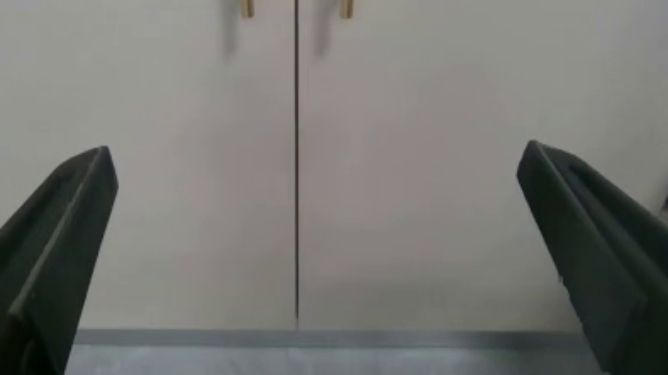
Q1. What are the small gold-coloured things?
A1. Door handles.

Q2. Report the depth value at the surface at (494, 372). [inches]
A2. 34.2 inches

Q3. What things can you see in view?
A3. I can see a pair of pale closed doors with two gold-coloured handles, a grey strip beneath the doors, a grey surface, and my two dark gripper fingers.

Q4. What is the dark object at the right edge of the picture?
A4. It is one of my gripper's fingers.

